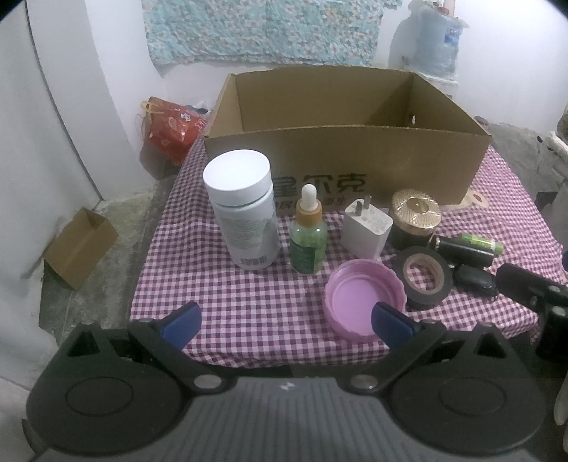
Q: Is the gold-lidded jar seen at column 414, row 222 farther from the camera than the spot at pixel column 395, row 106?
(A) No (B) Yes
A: A
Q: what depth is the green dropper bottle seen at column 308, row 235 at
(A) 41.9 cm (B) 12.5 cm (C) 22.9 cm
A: C
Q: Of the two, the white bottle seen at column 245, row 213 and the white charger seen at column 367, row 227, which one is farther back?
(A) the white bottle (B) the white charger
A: B
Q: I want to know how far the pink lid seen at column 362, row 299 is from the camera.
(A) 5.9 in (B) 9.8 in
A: B
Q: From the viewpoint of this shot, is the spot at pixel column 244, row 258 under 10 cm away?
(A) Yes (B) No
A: B
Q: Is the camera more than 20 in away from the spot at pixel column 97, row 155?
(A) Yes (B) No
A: A
